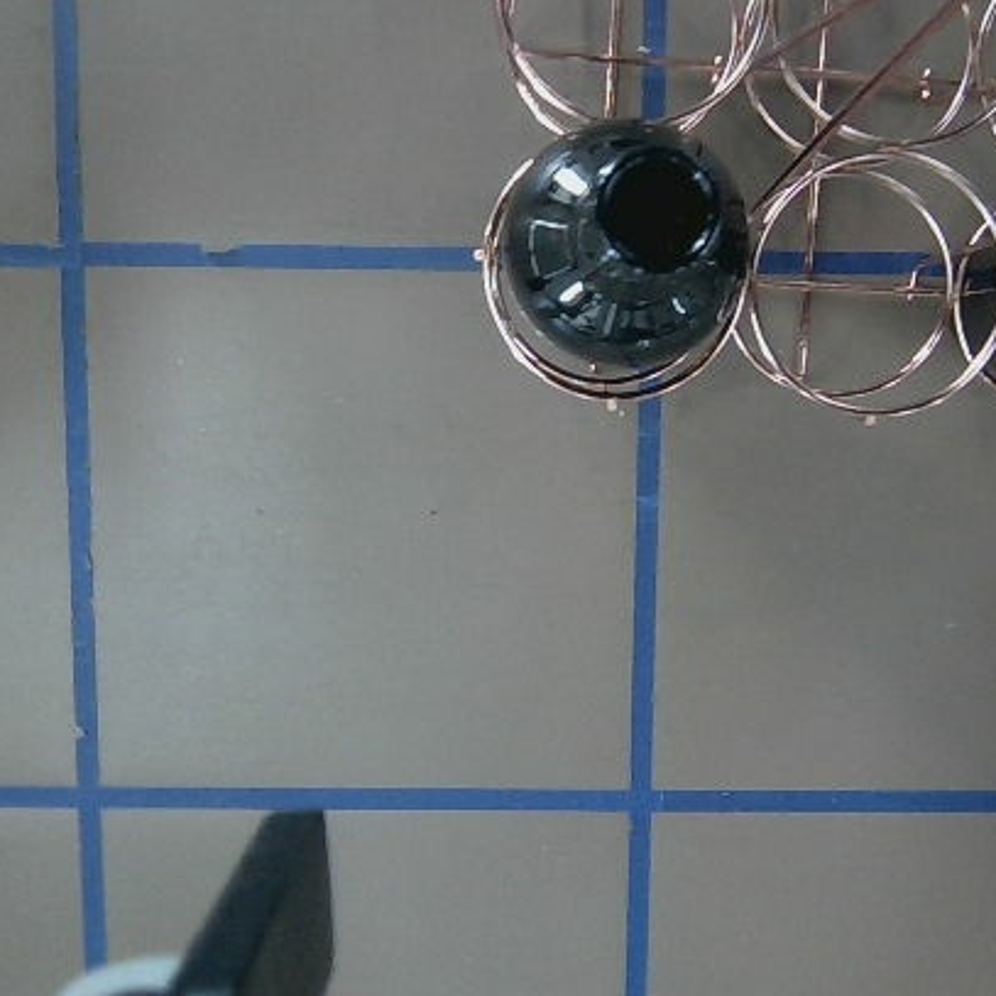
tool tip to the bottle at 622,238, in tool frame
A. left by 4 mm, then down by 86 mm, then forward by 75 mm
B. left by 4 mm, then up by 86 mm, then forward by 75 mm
B

